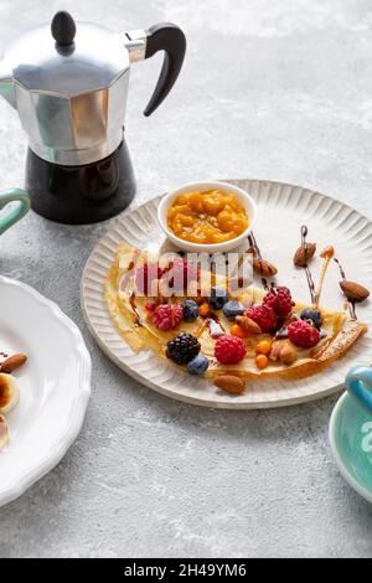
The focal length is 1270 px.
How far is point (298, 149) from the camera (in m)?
1.14
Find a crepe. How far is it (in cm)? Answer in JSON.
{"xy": [247, 367], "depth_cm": 93.6}
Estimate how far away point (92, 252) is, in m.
1.01
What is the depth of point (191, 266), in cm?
100.1
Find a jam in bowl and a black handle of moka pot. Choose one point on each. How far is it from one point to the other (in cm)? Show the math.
Jam in bowl: at (207, 216), depth ≈ 103.9 cm
Black handle of moka pot: at (171, 58), depth ≈ 103.5 cm
Gap in the image plane ≈ 13.1 cm
Depth gap = 103.9 - 103.5 = 0.4 cm
Straight-line distance = sqrt(gap in the image plane^2 + depth gap^2) = sqrt(13.1^2 + 0.4^2) = 13.1 cm
